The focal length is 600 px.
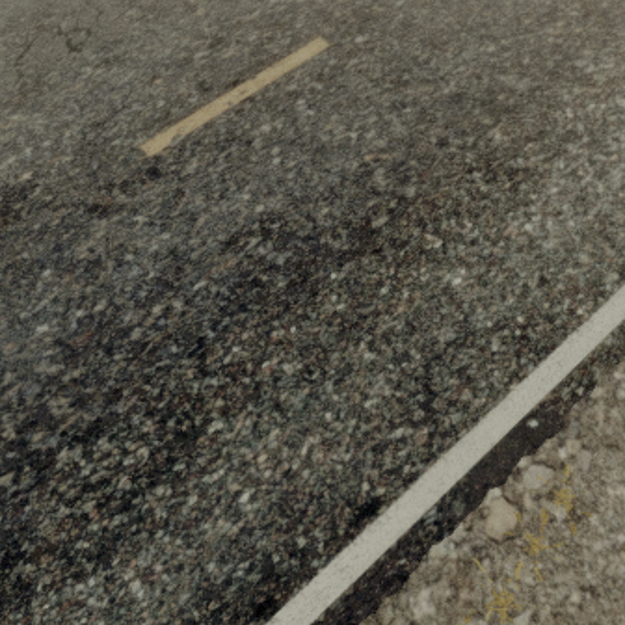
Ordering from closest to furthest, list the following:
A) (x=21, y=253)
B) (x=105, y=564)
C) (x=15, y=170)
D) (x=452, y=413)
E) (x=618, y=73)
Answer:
(x=105, y=564), (x=452, y=413), (x=21, y=253), (x=15, y=170), (x=618, y=73)

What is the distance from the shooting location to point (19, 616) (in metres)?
3.96

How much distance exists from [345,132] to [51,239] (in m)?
2.80

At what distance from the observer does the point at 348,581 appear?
4.14 meters

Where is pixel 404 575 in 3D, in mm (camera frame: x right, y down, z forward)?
(554, 1617, 4263)

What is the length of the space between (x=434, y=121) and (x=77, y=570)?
4.53 m

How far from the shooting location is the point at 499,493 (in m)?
4.46

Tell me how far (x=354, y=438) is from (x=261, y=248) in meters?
1.63

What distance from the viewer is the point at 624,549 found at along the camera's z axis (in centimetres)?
439

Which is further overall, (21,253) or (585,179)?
(585,179)

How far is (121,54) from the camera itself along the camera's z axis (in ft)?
19.1

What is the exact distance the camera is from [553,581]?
170 inches

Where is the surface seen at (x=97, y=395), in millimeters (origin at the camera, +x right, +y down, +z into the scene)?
(-1603, 578, 4446)

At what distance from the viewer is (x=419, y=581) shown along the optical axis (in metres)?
4.26

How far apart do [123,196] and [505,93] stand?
12.2 ft

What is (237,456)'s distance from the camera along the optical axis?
4342 millimetres

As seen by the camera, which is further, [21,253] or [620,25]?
[620,25]

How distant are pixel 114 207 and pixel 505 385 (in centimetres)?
345

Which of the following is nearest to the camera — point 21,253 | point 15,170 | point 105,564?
point 105,564

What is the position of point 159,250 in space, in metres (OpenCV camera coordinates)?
(-1.30, -0.54, 4.89)

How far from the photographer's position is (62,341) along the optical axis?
180 inches

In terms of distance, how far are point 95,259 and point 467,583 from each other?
354cm

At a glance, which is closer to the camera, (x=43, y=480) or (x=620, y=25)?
(x=43, y=480)
